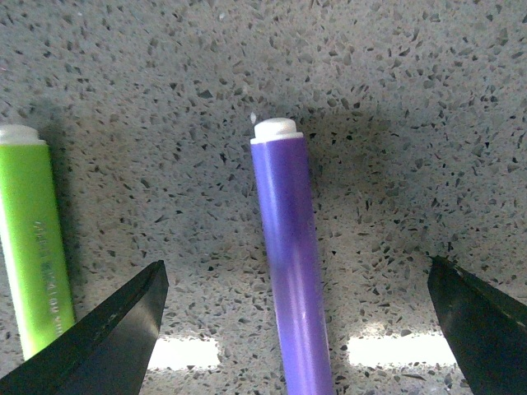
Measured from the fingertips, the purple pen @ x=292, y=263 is 0.6 cm away.
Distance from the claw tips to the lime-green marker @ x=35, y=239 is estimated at 8.0 cm.
